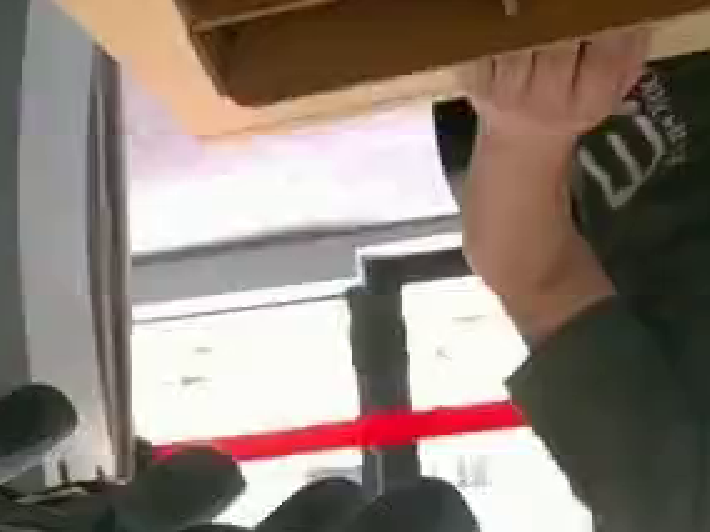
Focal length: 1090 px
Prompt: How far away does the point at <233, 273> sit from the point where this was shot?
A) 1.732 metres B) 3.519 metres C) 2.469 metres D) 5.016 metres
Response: B

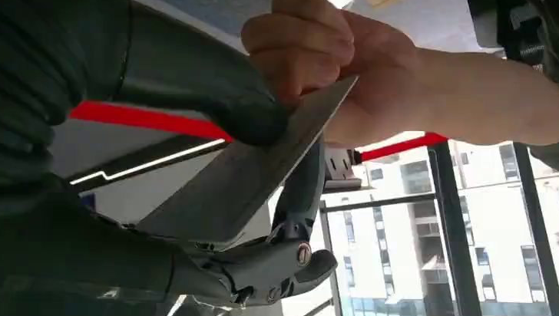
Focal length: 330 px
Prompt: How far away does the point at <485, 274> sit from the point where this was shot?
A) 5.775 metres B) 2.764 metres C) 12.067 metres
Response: B

